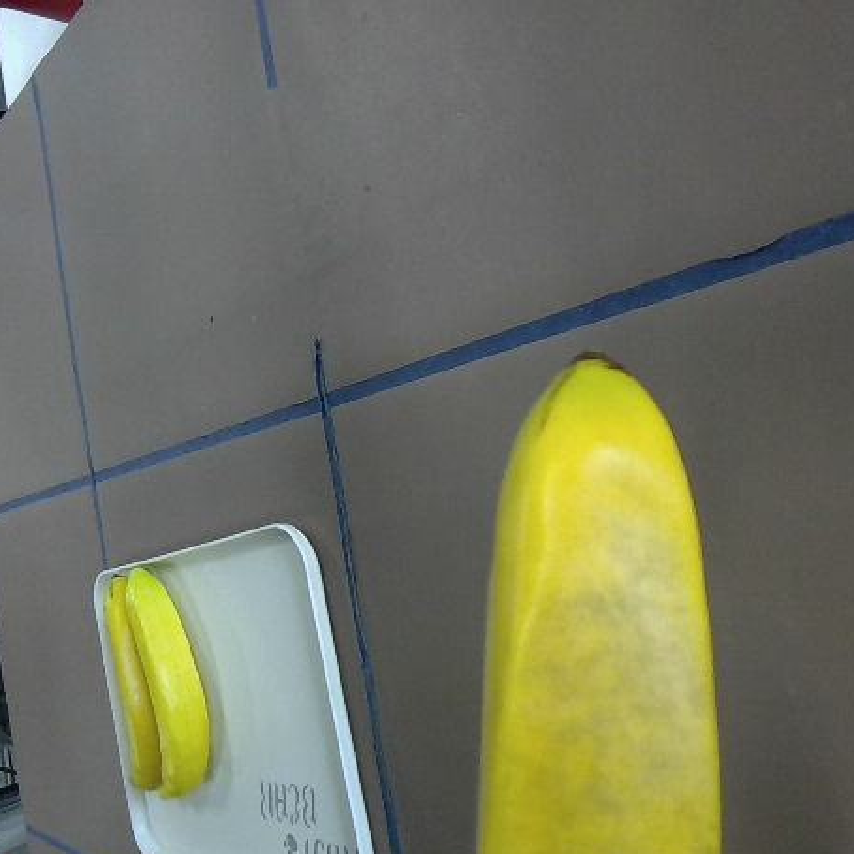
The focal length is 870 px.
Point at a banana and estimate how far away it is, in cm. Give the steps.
Position in the image: (600, 747)
Endpoints: (488, 629), (708, 629)
Span in the image = 708 − 488 = 220 px
Physical span ≈ 3.6 cm
Depth = focal length × physical span / span in the image = 870 × 3.6 / 220 = 14.2 cm
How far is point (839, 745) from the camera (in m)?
0.332
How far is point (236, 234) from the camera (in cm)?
60.9
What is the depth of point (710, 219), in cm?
35.1
